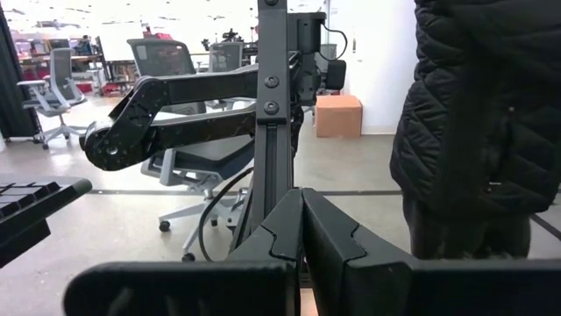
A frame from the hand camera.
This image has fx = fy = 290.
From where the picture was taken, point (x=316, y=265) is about 83 mm away.
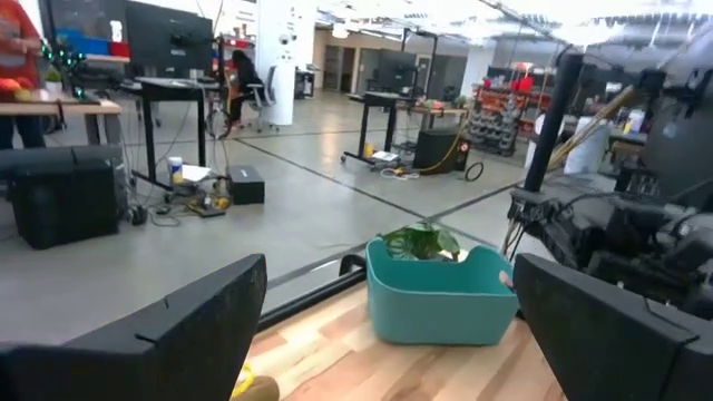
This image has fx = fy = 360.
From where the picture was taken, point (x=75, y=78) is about 2681 mm away.
